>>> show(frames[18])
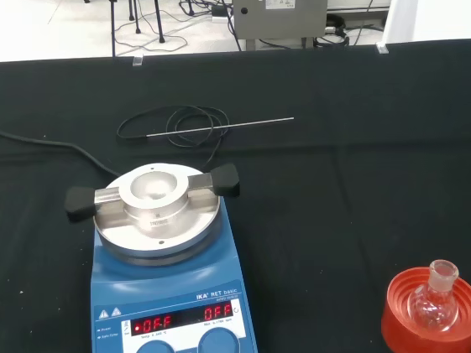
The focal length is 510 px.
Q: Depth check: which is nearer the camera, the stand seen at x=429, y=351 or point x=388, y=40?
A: The stand seen at x=429, y=351.
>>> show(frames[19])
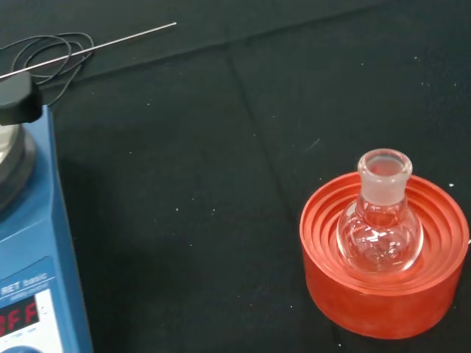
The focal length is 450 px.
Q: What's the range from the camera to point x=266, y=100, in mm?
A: 447 millimeters.
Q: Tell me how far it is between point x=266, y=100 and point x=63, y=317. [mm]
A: 276 millimeters.
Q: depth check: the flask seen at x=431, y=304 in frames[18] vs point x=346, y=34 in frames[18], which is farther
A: Point x=346, y=34 in frames[18].
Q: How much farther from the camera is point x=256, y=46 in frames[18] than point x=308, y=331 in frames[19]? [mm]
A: 2201 millimeters.
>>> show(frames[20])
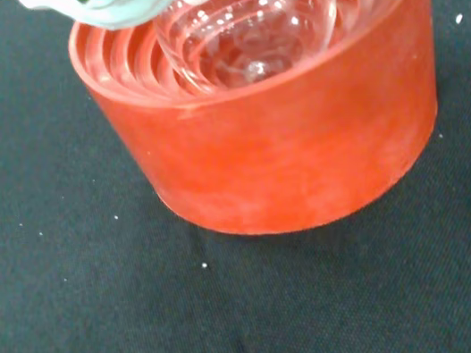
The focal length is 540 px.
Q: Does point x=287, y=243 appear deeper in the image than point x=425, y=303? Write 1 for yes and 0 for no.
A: 1
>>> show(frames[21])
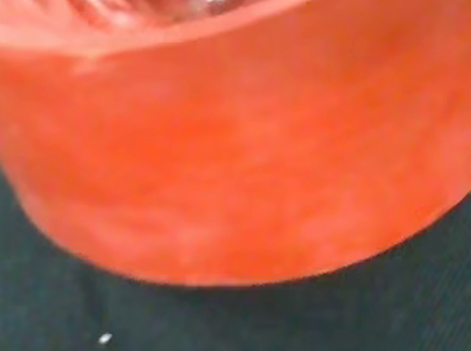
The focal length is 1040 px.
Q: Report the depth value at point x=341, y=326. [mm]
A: 147 millimeters.
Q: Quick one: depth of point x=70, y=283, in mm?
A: 162 millimeters.
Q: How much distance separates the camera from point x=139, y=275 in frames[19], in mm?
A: 328 millimeters.
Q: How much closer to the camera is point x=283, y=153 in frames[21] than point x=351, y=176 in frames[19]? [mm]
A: 164 millimeters.
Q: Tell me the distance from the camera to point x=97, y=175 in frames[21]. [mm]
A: 138 millimeters.
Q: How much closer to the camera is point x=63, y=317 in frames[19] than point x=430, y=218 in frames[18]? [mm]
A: 417 millimeters.
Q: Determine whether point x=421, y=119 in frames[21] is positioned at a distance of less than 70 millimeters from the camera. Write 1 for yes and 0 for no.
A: 0
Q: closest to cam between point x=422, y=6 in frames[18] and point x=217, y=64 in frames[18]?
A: Point x=217, y=64 in frames[18].
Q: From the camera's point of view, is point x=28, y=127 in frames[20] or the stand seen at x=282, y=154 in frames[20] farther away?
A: Point x=28, y=127 in frames[20].
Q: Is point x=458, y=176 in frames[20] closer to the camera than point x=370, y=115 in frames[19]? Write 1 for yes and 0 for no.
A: 1
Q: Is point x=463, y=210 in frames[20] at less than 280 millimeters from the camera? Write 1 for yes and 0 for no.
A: 1
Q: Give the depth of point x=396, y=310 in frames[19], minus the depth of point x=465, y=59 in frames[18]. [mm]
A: -755 millimeters.
